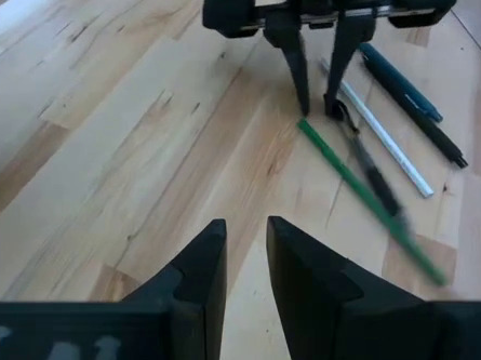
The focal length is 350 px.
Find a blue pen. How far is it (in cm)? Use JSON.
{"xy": [421, 103], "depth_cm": 31.5}
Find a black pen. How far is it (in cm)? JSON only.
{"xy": [432, 132], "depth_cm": 30.0}
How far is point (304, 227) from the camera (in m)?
0.26
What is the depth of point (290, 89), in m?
0.34
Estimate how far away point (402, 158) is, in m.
0.28
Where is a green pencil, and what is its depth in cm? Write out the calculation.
Pixel: (397, 229)
Edges: (303, 120), (443, 284)
Size in pixels = √((443 − 303)² + (284 − 120)²) = 216 px
Actual size ≈ 16.2 cm
Depth = focal length × actual size ÷ size in pixels = 350 × 16.2 ÷ 216 = 26.2 cm
